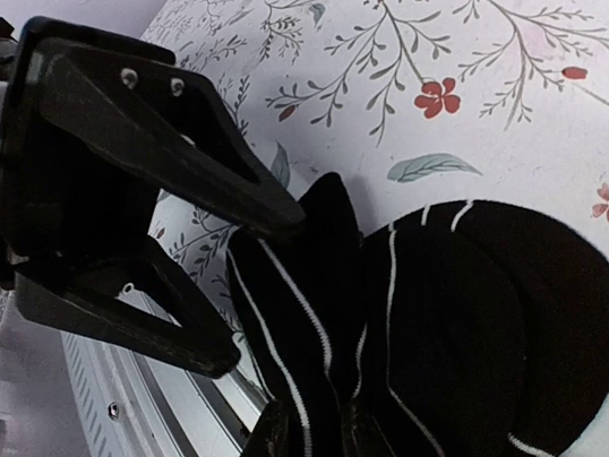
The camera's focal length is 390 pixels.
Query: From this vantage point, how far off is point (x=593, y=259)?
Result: Its depth is about 2.9 inches.
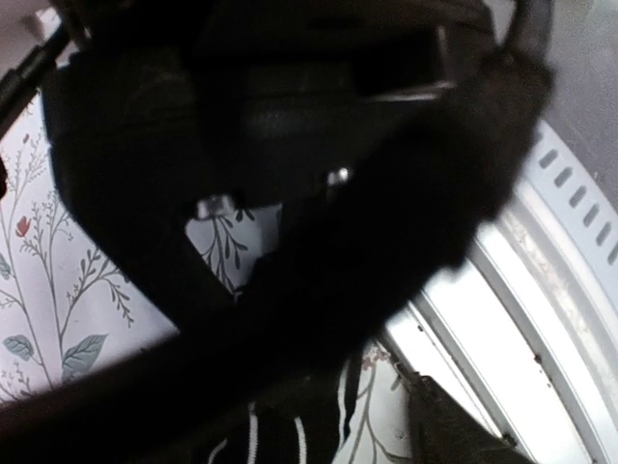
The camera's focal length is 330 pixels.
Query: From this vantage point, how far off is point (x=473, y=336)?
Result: Its depth is about 3.9 inches.
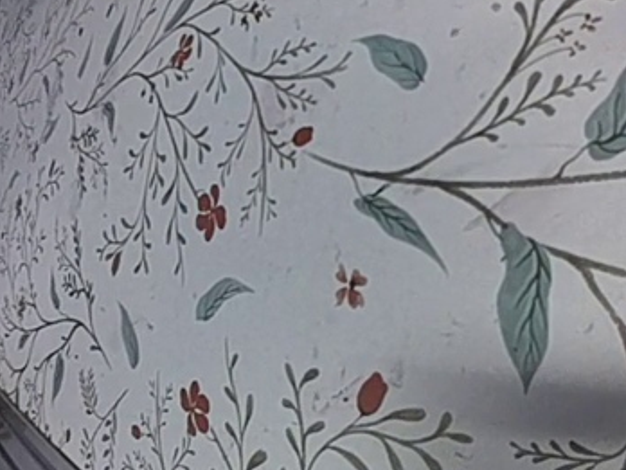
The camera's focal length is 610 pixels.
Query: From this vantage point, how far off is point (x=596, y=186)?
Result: Its depth is about 3.9 inches.
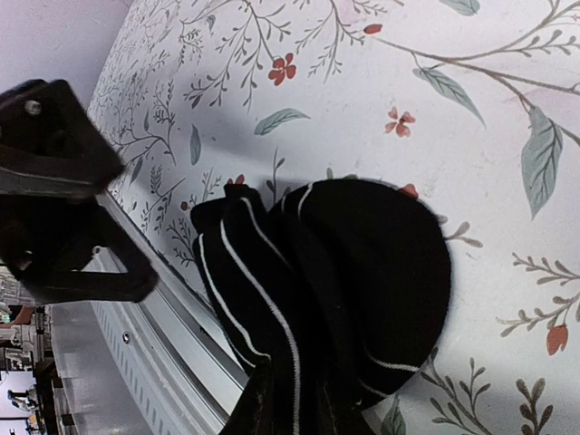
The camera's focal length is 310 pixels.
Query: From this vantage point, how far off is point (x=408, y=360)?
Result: Its depth is about 3.0 inches.
